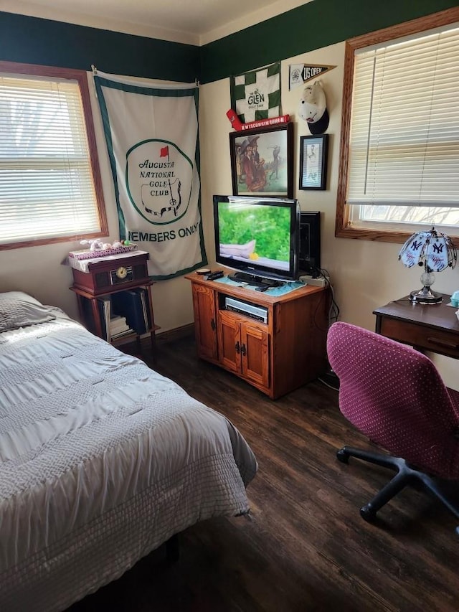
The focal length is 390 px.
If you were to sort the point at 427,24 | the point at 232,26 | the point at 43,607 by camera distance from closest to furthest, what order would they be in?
1. the point at 43,607
2. the point at 427,24
3. the point at 232,26

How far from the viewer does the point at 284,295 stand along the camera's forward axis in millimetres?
2541

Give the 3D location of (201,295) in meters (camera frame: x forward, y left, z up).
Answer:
(3.07, 0.22, 0.08)

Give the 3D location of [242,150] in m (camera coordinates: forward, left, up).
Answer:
(3.16, -0.10, 1.27)

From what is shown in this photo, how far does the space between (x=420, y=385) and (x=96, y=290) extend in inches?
88.0

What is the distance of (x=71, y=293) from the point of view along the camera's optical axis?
3.08 metres

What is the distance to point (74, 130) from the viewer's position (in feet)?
9.52

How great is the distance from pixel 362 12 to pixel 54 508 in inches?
111

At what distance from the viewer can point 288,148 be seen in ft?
9.20

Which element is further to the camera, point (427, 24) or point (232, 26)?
point (232, 26)

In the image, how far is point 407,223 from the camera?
2.34 m

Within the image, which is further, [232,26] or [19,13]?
[232,26]

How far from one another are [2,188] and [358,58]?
245cm

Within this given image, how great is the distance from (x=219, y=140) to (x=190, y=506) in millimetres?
2973

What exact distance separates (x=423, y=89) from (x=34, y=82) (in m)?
2.49

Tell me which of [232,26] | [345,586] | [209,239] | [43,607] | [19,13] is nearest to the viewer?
[43,607]

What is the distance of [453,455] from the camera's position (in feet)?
4.83

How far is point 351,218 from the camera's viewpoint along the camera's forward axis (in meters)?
2.62

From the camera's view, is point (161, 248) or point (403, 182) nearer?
point (403, 182)

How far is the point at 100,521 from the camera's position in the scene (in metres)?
1.16

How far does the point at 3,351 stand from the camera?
2047 millimetres

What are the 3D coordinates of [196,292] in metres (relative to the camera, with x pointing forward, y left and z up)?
(3.11, 0.26, 0.11)

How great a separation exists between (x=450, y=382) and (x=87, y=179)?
293 centimetres
